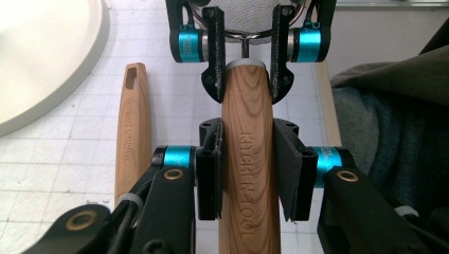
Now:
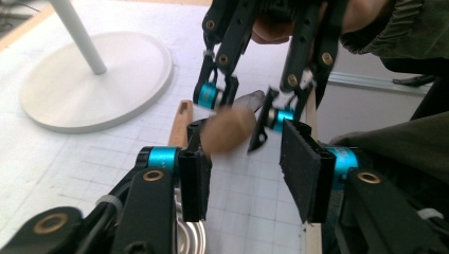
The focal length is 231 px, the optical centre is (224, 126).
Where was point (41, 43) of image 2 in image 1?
out of view
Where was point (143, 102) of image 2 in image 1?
[67, 77]
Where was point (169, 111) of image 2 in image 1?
[113, 85]
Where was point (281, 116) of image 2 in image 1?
moved
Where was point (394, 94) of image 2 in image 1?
[381, 12]
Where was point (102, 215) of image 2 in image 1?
on the gripper
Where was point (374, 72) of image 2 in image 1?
out of view
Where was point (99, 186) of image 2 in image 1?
[22, 226]
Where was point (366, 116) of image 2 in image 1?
[353, 42]
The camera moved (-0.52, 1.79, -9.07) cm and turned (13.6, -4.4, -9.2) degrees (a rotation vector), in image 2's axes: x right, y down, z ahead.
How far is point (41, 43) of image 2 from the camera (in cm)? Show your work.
Same point in image 1: out of view, so can't triangulate
Depth by eye ≈ 40.1 cm
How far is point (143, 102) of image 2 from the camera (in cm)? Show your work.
Same point in image 1: (67, 77)
Lens distortion: small
With the camera's turn undone = (67, 77) rotated by (-13.6, 4.4, 9.2) degrees = (101, 112)
Disparity in x = 101 - 143 = -42 px
Pixels from centre = 101 - 224 = -123 px
Depth = (focal length × move right - pixels from centre × move ahead) / disparity = (231 × (-0.52) - (-123) × (-9.07)) / (-42) = (-120.12 - 1115.61) / (-42) = -1235.73 / (-42) = 29.4 cm
